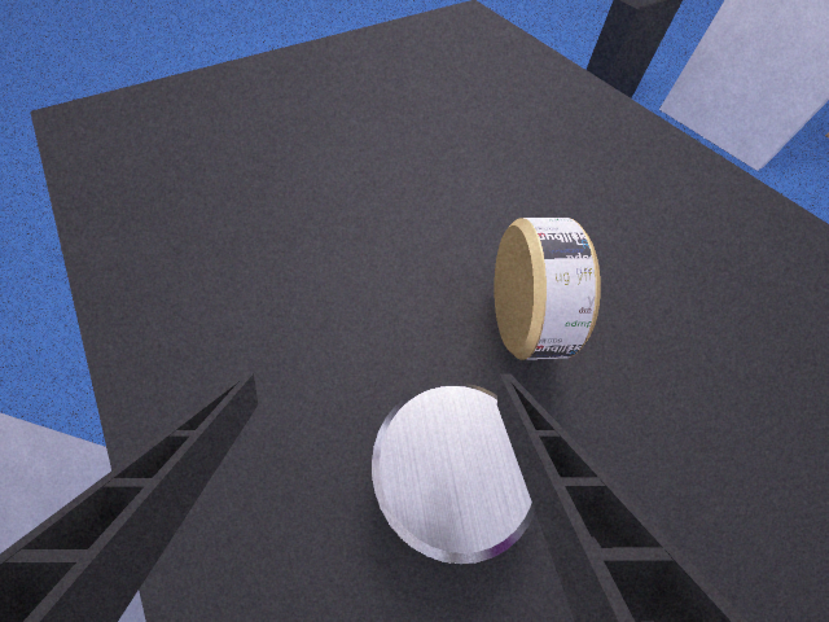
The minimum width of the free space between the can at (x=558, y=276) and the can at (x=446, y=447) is 3 centimetres.
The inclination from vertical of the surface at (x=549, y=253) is 81 deg.
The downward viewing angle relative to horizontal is 59 deg.
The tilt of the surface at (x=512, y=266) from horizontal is 90 deg.
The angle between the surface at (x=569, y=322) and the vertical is 32 deg.
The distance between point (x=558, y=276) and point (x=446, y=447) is 10 centimetres.
